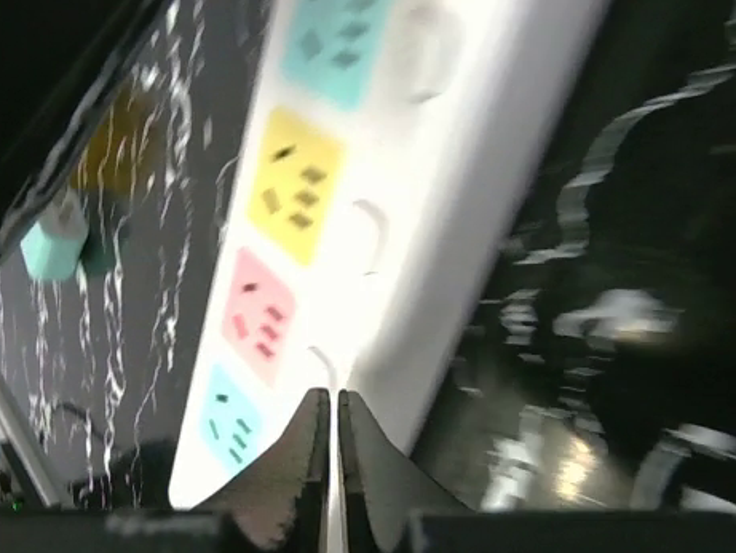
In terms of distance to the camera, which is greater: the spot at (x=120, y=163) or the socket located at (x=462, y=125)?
the spot at (x=120, y=163)
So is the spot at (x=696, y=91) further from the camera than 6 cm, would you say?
yes
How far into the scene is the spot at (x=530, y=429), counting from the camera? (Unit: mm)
around 154 mm
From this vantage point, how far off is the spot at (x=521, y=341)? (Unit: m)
around 0.156 m
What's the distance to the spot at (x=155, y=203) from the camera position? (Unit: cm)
around 30.1 cm
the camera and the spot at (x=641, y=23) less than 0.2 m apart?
yes
